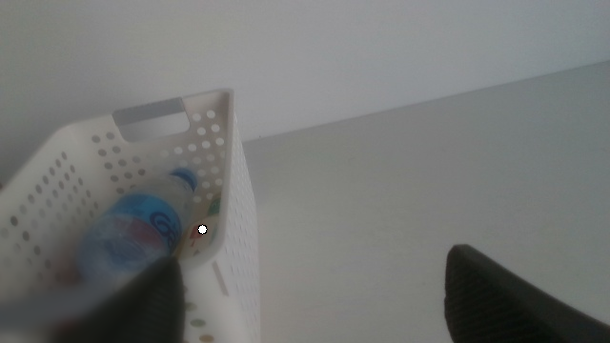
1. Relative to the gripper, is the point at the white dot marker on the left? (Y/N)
Y
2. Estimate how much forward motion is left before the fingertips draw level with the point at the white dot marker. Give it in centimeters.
29.3
